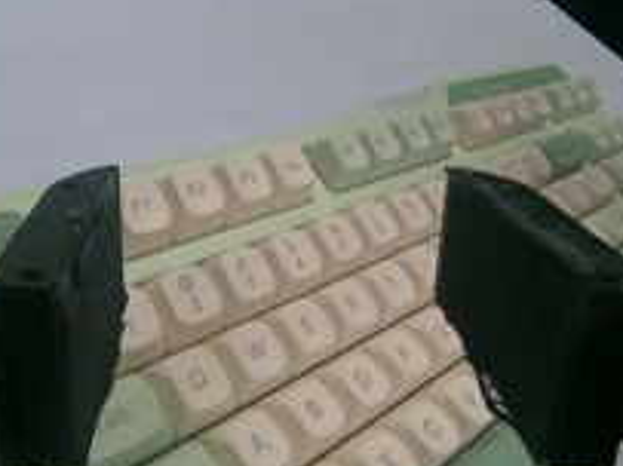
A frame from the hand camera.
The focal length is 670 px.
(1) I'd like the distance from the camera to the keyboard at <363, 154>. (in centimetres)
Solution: Looks like 23.1cm.
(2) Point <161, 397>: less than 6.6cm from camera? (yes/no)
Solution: no
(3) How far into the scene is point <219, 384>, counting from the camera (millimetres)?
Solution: 152mm or so.
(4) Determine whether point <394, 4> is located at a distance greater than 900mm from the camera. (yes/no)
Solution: no
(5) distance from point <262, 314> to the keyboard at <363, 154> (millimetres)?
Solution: roughly 78mm
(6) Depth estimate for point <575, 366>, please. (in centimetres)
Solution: Roughly 7.7cm.
